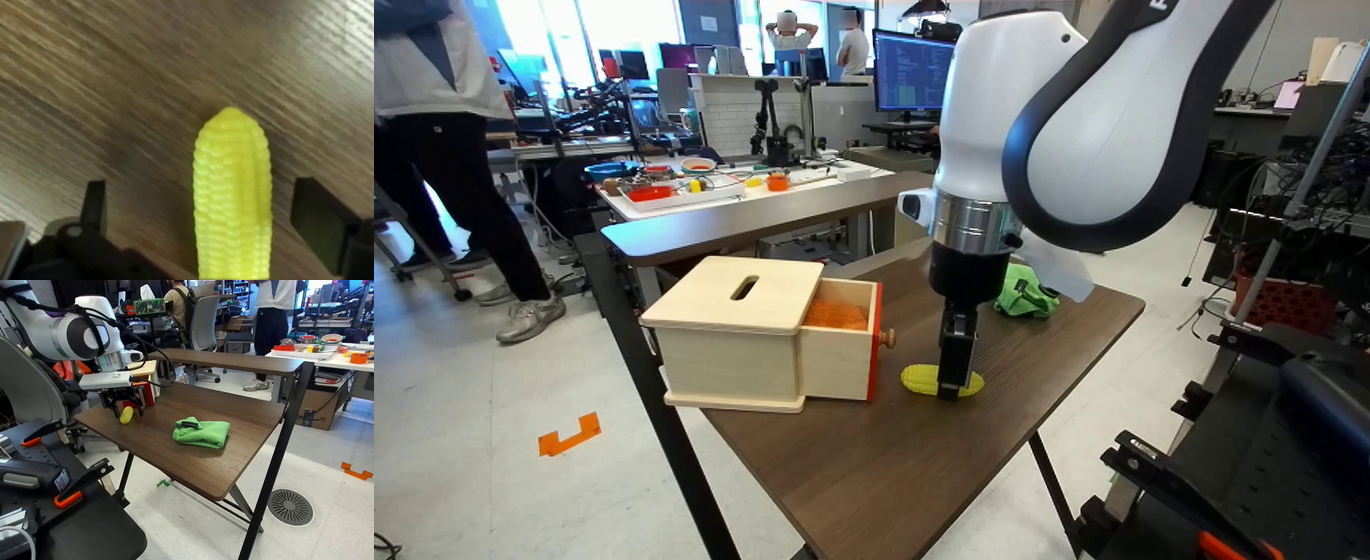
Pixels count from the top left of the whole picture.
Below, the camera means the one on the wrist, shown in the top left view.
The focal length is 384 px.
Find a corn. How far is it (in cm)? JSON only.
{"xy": [233, 198], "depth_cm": 14.4}
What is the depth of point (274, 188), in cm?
17.4
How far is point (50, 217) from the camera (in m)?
0.18
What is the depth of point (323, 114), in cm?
16.2
